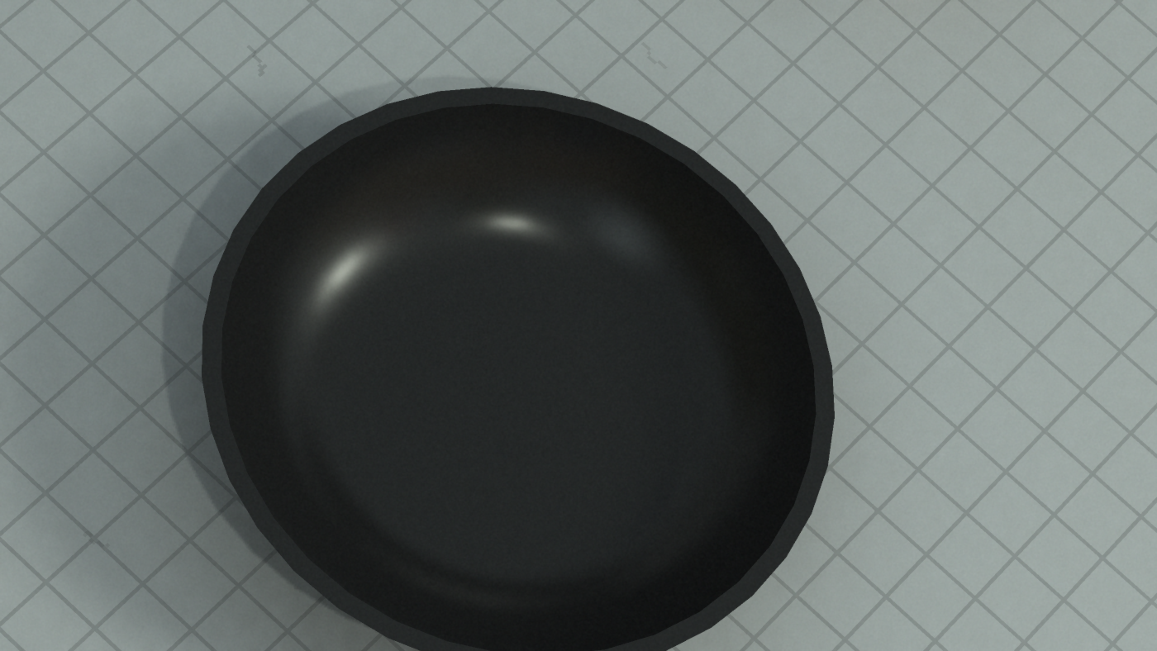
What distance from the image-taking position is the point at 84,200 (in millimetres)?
667

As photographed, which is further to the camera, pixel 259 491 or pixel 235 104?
pixel 235 104

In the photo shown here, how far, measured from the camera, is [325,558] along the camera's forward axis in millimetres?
635

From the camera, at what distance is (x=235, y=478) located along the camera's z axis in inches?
24.73

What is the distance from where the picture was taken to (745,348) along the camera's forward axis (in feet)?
2.184

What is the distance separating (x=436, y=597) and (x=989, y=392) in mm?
103

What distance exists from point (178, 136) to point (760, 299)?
0.319ft

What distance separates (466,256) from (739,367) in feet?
0.154

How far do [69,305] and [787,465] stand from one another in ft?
0.378

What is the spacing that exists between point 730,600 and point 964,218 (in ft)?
0.311

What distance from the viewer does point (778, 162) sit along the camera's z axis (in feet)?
2.280

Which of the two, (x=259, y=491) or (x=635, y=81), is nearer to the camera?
(x=259, y=491)

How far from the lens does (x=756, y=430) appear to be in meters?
0.660

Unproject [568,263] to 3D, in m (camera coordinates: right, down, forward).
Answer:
(-0.002, -0.010, 0.674)

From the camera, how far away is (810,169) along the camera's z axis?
69.5 cm

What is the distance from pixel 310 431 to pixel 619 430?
0.049 meters

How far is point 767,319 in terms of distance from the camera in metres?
0.664

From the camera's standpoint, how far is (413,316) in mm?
665

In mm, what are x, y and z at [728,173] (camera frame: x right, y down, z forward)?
(25, -25, 692)

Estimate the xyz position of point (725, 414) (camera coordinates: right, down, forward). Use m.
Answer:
(0.023, 0.014, 0.664)
